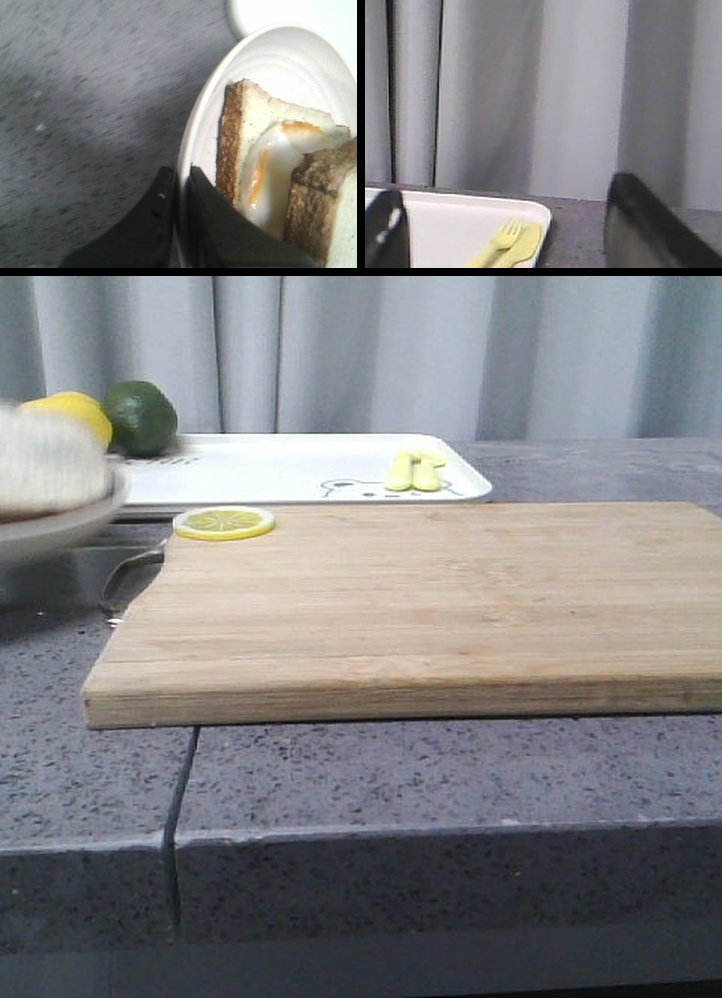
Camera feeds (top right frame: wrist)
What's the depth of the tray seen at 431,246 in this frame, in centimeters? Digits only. 65.5
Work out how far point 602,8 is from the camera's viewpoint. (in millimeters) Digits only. 722
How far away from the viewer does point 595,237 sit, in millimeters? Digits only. 686
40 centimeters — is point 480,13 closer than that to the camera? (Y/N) N
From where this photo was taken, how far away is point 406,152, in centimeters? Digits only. 79.6
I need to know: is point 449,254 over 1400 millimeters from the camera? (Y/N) N
